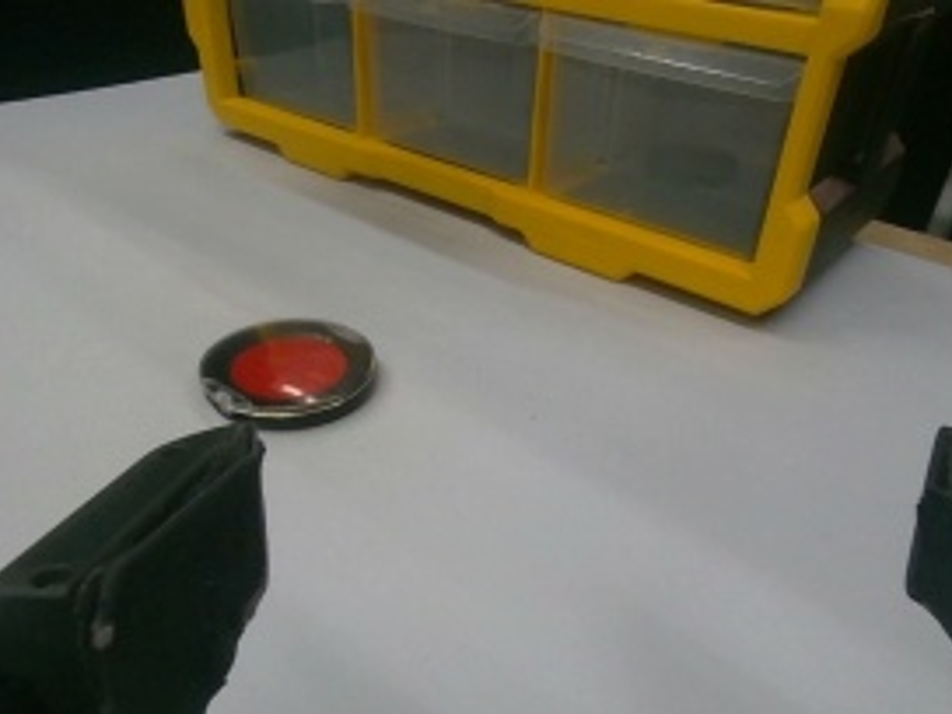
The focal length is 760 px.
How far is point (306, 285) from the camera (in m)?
0.341
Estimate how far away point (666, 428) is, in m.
0.268
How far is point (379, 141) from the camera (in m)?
0.431
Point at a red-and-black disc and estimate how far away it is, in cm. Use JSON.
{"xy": [292, 369], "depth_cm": 27.1}
